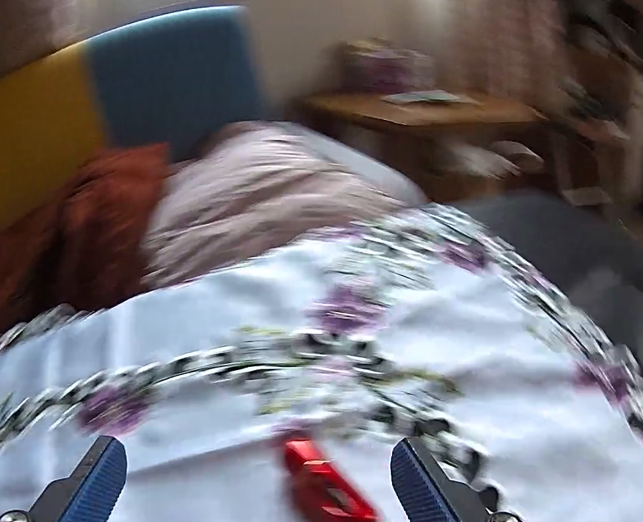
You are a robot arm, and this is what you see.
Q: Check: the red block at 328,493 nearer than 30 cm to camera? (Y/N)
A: Y
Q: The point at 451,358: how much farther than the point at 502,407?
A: roughly 4.1 cm
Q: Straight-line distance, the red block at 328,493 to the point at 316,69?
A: roughly 123.0 cm
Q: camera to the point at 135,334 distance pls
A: roughly 32.3 cm
